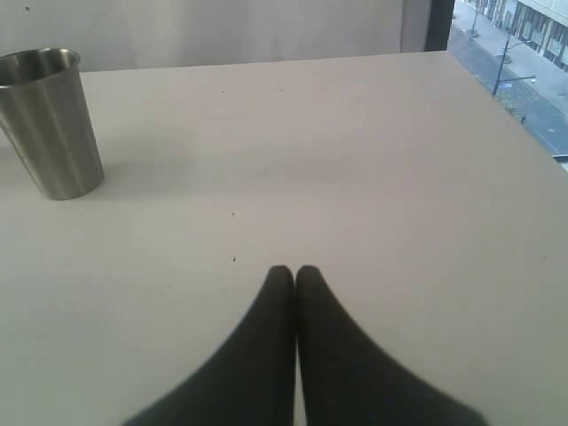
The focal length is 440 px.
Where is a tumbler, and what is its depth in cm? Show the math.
Pixel: (49, 124)
Opposite edges: (30, 50), (63, 200)
Size in the image = sqrt((63 - 30)^2 + (200 - 50)^2) = 154 px
Physical size ≈ 14.6 cm
Depth = focal length * physical size / size in the image = 440 * 14.6 / 154 = 41.7 cm
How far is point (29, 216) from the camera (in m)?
0.417
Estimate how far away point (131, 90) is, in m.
0.661
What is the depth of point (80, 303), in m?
0.328
